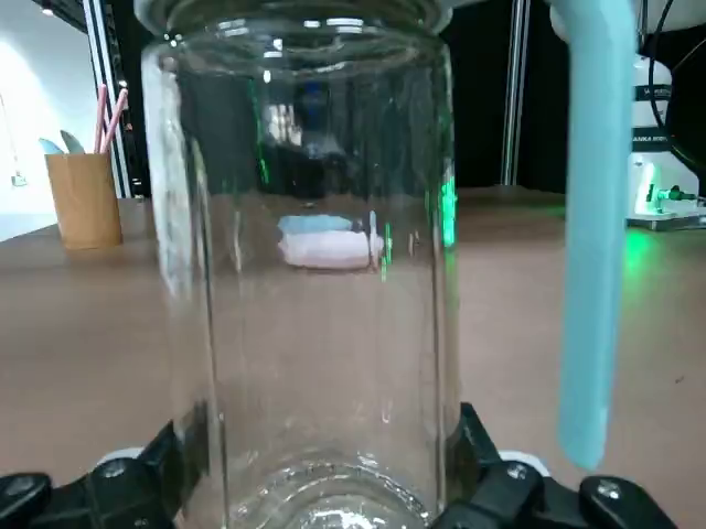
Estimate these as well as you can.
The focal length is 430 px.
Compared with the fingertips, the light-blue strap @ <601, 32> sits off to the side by 6 cm right.
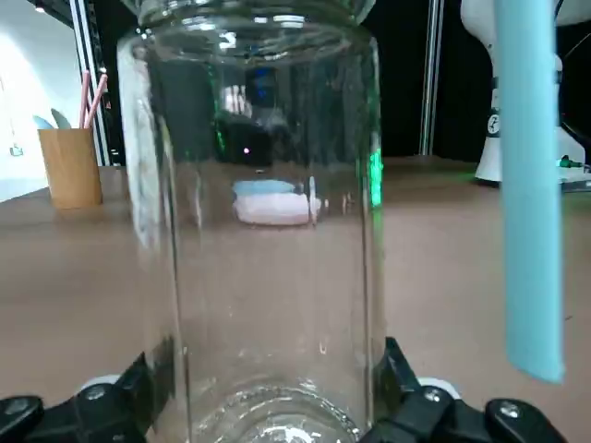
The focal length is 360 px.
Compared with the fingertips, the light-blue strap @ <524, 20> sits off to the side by 7 cm right.
